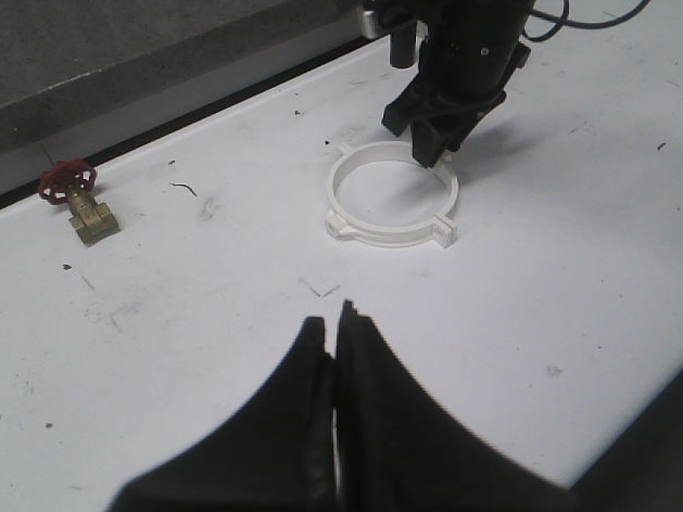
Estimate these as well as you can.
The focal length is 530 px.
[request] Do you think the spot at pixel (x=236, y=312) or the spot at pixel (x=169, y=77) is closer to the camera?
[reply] the spot at pixel (x=236, y=312)
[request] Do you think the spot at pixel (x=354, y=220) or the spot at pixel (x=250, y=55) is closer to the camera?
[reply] the spot at pixel (x=354, y=220)
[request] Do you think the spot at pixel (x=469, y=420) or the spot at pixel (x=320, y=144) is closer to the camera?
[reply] the spot at pixel (x=469, y=420)
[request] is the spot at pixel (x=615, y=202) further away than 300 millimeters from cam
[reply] yes
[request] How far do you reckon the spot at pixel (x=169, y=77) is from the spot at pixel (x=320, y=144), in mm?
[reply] 165 millimeters
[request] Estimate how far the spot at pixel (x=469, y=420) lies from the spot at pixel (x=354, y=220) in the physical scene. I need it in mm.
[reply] 185 millimeters
